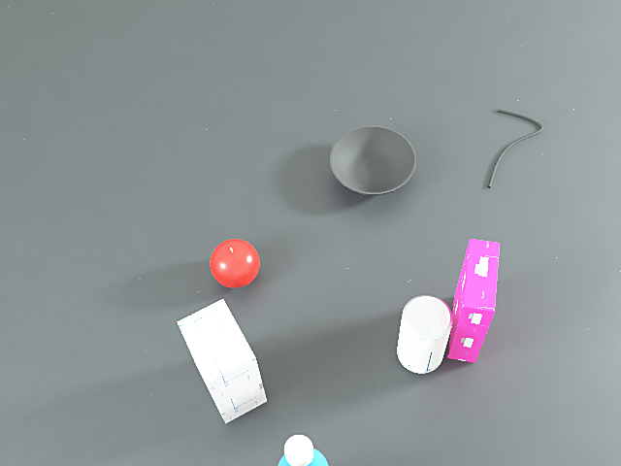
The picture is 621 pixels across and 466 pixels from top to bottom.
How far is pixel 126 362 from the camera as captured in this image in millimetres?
1084

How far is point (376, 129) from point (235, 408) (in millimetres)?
525

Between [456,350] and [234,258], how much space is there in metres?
0.346

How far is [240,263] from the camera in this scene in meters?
1.091

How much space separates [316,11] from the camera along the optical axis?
146.5 cm

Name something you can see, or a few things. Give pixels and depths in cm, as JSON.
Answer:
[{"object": "bowl", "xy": [373, 160], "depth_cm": 125.8}, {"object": "box", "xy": [224, 360], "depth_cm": 91.0}]

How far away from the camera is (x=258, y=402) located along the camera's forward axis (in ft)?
3.381

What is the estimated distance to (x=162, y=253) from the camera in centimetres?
118.1

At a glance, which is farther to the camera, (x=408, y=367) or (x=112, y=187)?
(x=112, y=187)

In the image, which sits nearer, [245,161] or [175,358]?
[175,358]

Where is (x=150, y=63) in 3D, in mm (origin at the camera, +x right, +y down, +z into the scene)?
(-303, -321, 1407)

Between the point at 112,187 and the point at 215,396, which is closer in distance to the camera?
the point at 215,396

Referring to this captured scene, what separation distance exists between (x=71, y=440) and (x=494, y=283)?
61.2cm

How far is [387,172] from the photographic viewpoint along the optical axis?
4.079ft

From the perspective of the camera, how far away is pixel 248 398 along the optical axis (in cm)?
100.1

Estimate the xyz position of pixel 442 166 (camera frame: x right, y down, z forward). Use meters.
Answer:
(0.223, -0.112, 1.250)

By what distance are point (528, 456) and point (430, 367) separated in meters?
0.172

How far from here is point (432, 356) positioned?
1.005m
